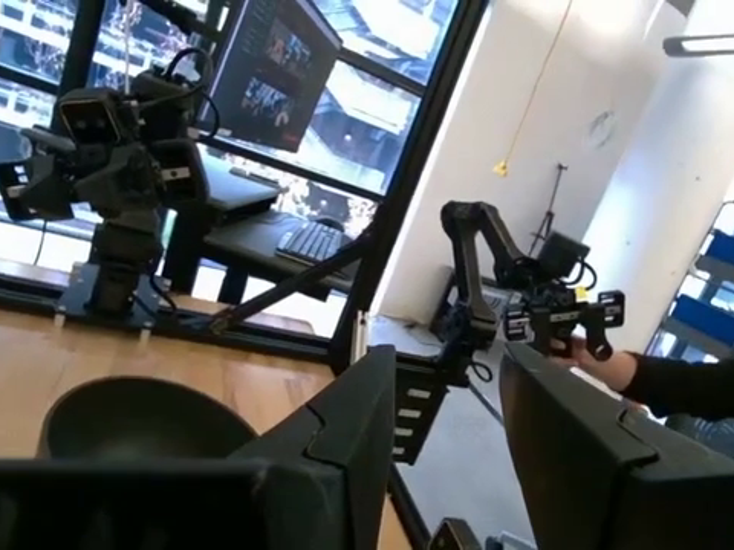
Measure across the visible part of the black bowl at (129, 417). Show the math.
Actual size ≈ 12.8 cm
Opposite edges: (45, 418), (240, 418)
Size in the image = 240 - 45 = 195 px
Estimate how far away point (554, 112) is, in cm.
338.2
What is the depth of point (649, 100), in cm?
353.7
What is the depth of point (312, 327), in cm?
95.0
